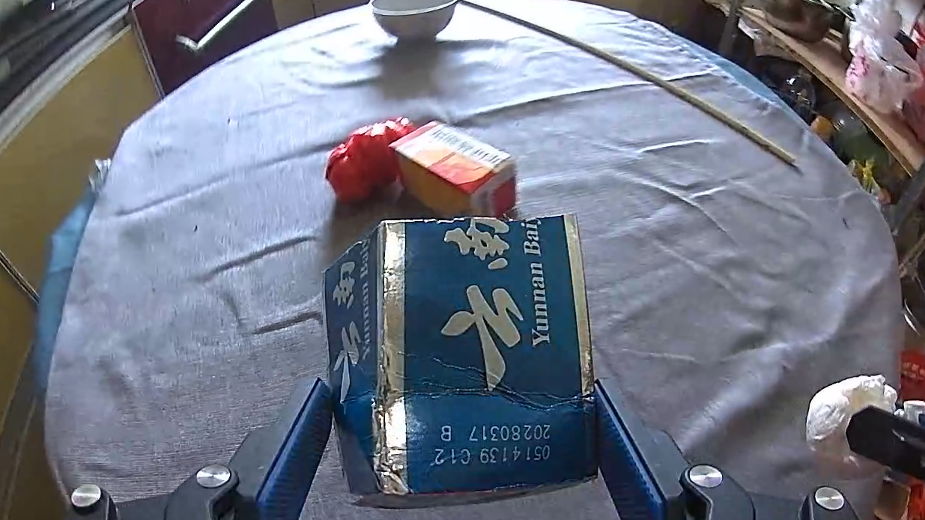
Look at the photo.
How far do you reckon the blue-and-silver cardboard carton at (456, 328) is from the wrinkled grey cloth at (744, 284)? Measure in centimetres. Return JSON.
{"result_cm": 28.5}

Any idea how wide the blue-and-silver cardboard carton at (456, 328) is? Measure in centimetres. Return JSON.
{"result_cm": 6.7}

What distance is there between the orange carton at (456, 172) and the white ceramic bowl at (402, 20)? Measure in centimetres. Return JSON.
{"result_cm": 31.9}

